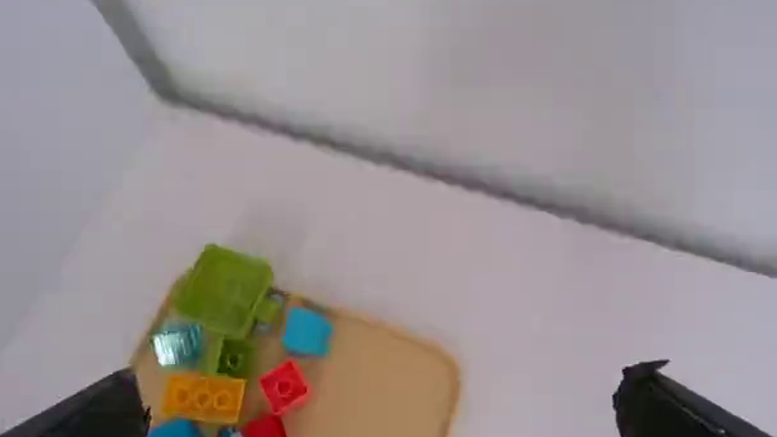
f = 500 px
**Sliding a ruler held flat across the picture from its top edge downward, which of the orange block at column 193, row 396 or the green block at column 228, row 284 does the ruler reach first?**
the green block

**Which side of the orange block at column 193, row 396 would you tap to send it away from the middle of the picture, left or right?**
right

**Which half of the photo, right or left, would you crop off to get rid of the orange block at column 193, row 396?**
left

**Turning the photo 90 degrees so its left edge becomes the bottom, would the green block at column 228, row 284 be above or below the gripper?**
below

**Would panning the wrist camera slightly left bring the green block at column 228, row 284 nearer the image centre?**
yes

